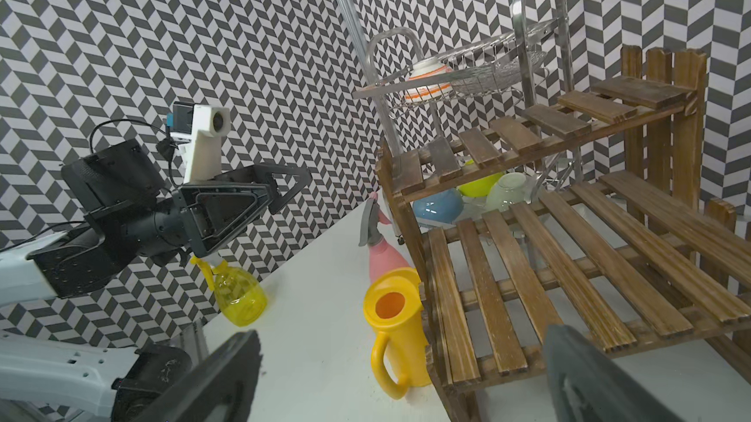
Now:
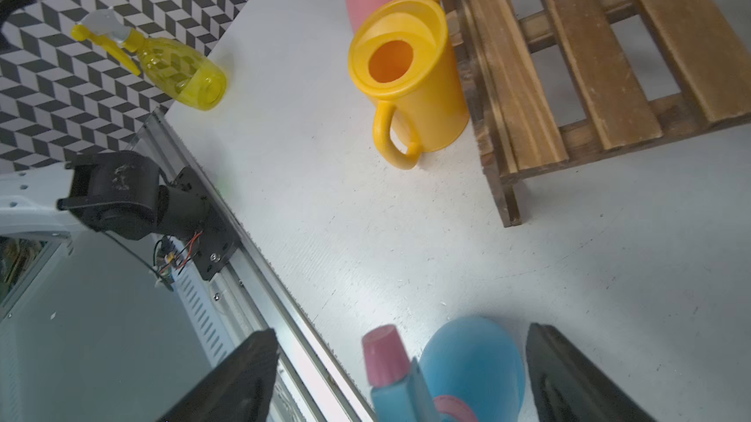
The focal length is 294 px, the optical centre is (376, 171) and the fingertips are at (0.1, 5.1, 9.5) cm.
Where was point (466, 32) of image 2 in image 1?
[431, 293]
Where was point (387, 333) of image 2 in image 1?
out of view
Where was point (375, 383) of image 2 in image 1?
out of view
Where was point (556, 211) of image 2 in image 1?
out of view
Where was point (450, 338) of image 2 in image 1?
out of view
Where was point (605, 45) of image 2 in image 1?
[500, 311]
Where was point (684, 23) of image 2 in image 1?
[535, 305]
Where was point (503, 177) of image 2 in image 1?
[445, 387]
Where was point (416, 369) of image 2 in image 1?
out of view
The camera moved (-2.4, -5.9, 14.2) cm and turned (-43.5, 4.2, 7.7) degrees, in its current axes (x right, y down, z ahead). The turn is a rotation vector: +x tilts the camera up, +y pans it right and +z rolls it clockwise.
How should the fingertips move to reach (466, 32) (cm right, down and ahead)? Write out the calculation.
Same point in image 1: (431, 293)
Lens distortion: small
Without the rotation = (431, 293) rotated by (43.5, -4.2, -7.7) degrees = (408, 52)
Disparity in x = 408 − 466 = -58 px
Pixels from centre = 408 − 376 = 32 px
Depth = (focal length × move right − pixels from centre × move ahead) ÷ disparity = (294 × (-2.4) − 32 × 14.2) ÷ (-58) = (-705.6 − 454.4) ÷ (-58) = -1160 ÷ (-58) = 20.0 cm
Right of the camera ≈ 6.2 cm
Down from the camera ≈ -8.9 cm
Offset = (right, down, depth) − fingertips = (6.2, -8.9, 20.0) − (0.1, 5.1, 9.5) = (6.1, -14.0, 10.5) cm
Would closing now pinch that exact spot? no
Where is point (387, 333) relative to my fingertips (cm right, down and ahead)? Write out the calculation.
Same point in image 1: out of view, so can't triangulate
Estimated depth ≈ 10.0 cm
Right of the camera ≈ 0.4 cm
Down from the camera ≈ 5.2 cm
Offset = (right, down, depth) − fingertips = (0.4, 5.2, 10.0) − (0.1, 5.1, 9.5) = (0.3, 0.1, 0.5) cm
Would closing now pinch that exact spot? yes
